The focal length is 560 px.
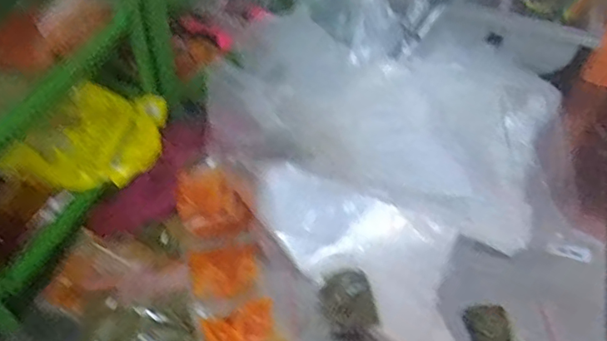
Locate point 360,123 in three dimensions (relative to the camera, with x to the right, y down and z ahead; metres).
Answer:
(0.067, -0.055, 0.656)

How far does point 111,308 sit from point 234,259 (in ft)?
0.416

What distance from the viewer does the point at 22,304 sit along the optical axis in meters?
0.538

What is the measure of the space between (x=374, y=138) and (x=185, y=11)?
37.9 cm

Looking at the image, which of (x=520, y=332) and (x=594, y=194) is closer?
(x=520, y=332)

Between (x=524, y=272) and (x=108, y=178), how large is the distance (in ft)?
1.456

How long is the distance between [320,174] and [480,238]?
7.69 inches

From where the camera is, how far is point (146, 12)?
56.7cm

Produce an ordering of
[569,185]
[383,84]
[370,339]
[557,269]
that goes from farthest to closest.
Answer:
[383,84], [569,185], [557,269], [370,339]

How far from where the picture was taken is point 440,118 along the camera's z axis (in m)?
0.717

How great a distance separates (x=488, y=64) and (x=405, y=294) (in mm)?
393

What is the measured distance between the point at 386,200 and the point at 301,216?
0.089 m

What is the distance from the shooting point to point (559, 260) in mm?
606

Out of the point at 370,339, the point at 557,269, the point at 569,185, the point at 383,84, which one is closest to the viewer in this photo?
the point at 370,339

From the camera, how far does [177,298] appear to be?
53.5 centimetres

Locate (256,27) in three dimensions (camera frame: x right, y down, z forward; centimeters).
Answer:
(-6.4, -19.4, 76.0)

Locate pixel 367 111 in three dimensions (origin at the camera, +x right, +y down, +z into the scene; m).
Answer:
(0.079, -0.072, 0.682)

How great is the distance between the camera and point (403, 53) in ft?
2.524

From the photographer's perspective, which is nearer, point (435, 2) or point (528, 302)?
point (528, 302)

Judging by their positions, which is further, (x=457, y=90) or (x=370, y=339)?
(x=457, y=90)

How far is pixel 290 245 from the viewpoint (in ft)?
1.886

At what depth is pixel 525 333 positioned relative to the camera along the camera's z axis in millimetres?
549

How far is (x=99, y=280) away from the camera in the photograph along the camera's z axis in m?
0.543
